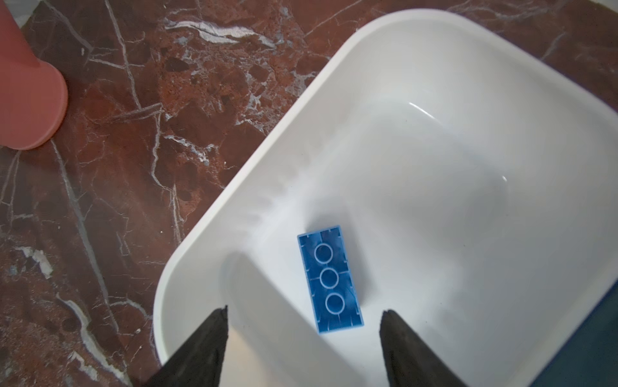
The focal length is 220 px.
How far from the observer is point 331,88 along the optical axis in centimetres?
13.2

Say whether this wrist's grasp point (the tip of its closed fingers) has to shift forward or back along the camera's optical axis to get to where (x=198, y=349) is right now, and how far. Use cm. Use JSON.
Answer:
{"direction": "back", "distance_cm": 2.5}

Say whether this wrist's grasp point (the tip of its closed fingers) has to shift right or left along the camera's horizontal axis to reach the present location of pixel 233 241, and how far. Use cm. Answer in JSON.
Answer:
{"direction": "left", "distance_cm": 5.3}

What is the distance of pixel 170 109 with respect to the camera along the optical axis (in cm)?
21.6

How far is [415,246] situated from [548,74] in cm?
11.7

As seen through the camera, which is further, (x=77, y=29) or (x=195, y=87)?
(x=77, y=29)

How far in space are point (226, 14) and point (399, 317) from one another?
275 millimetres

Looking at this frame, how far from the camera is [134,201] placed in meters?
0.211

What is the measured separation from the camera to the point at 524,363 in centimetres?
9.6

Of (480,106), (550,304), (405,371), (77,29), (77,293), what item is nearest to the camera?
(405,371)

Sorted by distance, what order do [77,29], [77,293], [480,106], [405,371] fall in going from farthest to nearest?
1. [77,29]
2. [77,293]
3. [480,106]
4. [405,371]

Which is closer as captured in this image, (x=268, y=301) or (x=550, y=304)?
(x=550, y=304)

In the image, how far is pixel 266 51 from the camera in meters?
0.206

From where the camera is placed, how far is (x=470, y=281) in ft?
0.488

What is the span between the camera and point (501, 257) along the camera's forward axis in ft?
0.460

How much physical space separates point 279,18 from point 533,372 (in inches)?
11.16

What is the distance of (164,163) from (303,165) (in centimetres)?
13.9

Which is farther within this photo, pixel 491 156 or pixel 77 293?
pixel 77 293

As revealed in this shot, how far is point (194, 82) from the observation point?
0.704ft

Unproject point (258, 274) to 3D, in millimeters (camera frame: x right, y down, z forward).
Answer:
(-36, 61, 180)

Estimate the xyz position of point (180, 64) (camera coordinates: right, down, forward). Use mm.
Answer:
(-122, -123, 219)

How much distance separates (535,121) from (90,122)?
38.1 cm

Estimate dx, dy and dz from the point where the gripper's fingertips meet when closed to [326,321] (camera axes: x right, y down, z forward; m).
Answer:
(0.016, 0.031, 0.054)

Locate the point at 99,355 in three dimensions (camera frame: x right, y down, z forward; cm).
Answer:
(-18.5, 13.7, 19.9)

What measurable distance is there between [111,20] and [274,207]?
27.4 centimetres

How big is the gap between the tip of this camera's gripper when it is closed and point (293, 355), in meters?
0.097

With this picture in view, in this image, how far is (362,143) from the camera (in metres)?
0.179
